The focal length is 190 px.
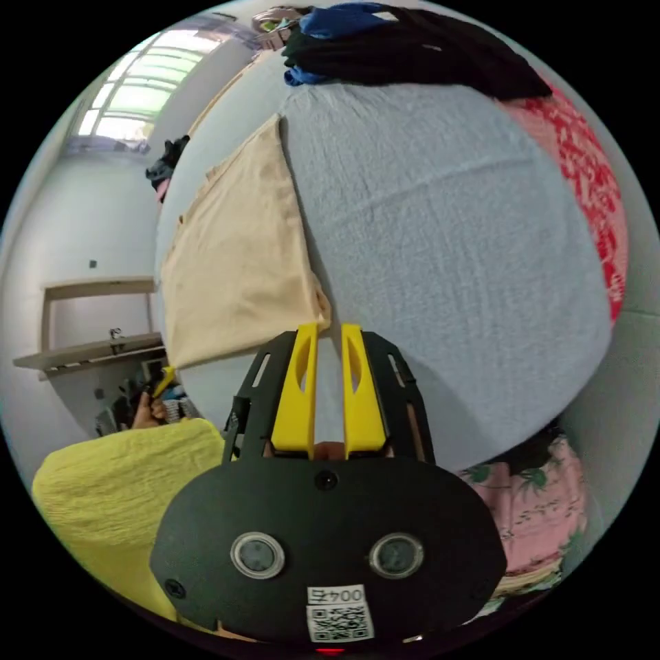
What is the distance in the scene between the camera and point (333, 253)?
20.8cm

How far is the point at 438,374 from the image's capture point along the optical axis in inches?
6.65

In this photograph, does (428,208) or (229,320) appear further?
(229,320)

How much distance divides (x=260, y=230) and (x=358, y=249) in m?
0.149

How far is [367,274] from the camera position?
0.191 meters

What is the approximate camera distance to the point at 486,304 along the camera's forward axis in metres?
0.137

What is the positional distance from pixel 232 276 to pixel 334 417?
0.890 ft

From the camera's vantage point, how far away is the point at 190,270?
15.20 inches

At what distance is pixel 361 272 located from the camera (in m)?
0.195

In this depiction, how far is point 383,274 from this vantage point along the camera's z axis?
7.20 inches

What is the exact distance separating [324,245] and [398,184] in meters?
0.108

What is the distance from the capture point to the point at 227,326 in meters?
0.315

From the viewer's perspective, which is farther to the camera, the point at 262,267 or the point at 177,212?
the point at 177,212

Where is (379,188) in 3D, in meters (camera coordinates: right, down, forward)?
(0.052, -0.157, 0.167)

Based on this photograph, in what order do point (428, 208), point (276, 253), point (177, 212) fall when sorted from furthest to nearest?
point (177, 212), point (276, 253), point (428, 208)

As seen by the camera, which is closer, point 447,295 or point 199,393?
point 447,295

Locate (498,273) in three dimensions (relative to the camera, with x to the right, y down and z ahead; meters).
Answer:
(0.148, -0.054, 0.127)

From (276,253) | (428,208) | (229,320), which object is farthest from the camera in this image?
(229,320)

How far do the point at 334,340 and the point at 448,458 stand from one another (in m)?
0.196

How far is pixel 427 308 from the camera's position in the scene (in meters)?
0.166

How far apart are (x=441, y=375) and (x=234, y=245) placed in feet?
1.147

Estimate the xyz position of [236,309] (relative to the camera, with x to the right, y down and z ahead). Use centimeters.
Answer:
(-15.5, -4.2, 29.2)

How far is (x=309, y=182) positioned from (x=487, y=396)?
32.8cm
